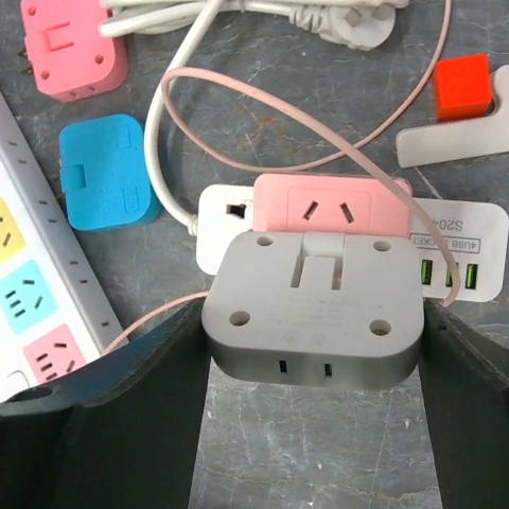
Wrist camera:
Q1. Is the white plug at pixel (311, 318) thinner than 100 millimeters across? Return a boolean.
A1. True

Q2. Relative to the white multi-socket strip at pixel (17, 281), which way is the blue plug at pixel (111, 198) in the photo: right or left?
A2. Right.

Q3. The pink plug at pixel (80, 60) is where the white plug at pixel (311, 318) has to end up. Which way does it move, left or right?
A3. Left.

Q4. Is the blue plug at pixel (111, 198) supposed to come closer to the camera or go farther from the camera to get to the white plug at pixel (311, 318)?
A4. Closer.

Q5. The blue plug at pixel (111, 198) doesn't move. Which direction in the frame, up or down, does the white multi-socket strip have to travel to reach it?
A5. Up.

